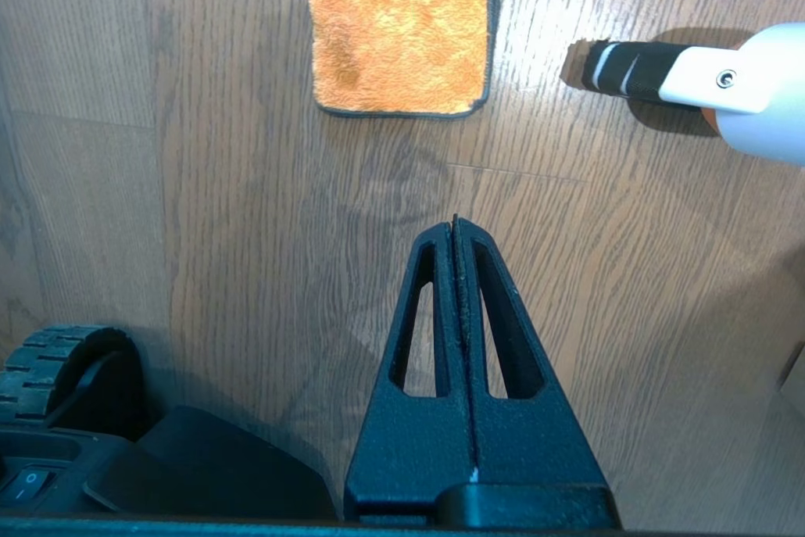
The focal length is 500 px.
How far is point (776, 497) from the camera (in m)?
0.549
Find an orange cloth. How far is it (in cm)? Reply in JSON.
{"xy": [400, 53], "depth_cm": 39.2}
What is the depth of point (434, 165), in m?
0.430
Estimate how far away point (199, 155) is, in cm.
43.8
